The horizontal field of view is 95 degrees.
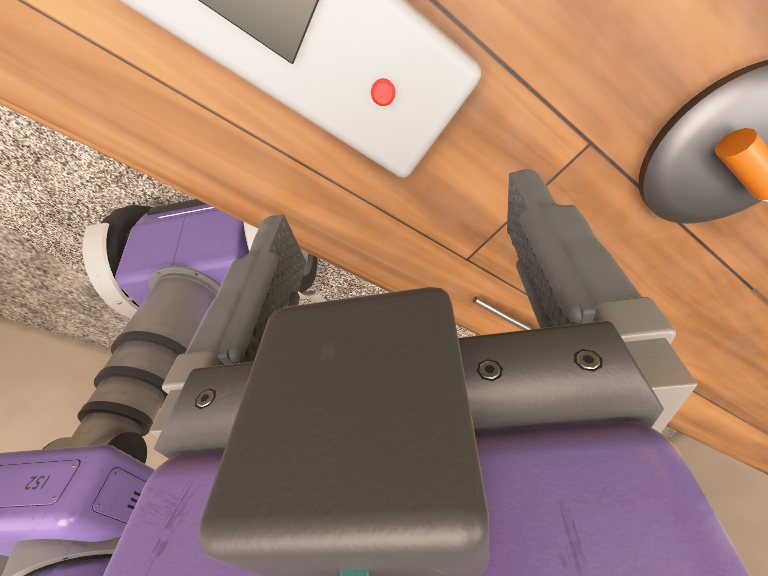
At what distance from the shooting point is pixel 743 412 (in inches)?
22.02

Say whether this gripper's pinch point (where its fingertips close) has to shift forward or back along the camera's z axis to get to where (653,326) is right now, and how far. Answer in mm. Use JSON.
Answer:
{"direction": "back", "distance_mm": 79}

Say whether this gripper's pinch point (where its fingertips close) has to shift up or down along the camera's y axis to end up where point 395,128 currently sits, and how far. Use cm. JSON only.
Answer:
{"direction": "up", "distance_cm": 8.1}

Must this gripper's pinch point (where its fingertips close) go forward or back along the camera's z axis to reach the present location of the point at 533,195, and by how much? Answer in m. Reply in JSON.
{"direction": "back", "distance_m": 0.032}

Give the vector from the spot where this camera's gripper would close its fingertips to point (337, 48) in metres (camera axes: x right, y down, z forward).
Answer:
(-0.034, -0.115, 0.056)

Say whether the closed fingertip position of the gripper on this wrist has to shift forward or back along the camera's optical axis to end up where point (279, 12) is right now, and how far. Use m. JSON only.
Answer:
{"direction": "forward", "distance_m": 0.042}

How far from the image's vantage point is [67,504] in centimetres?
41.1

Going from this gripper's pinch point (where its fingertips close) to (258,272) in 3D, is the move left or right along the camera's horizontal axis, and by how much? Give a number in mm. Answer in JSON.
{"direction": "left", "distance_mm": 51}

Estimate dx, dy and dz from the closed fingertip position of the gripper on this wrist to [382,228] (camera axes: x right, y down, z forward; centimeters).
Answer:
(-0.7, -2.6, 17.3)

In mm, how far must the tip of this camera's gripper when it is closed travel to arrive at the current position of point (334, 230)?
185

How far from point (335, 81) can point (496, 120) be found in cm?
12.1

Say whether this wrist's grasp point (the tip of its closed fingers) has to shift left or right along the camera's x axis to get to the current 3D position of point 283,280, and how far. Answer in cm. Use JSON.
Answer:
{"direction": "left", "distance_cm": 4.7}

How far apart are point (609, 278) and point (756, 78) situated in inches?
10.58

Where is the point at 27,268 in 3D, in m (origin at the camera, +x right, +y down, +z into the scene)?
(-1.388, -0.076, 1.363)

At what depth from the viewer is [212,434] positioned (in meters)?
0.070

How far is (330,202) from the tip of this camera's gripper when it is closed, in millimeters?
170

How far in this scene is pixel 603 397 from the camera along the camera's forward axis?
60mm

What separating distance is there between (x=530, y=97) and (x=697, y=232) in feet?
0.719

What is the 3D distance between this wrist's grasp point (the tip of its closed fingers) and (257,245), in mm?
60

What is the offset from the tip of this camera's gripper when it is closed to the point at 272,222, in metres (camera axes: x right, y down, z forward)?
(-0.053, 0.002, -0.007)
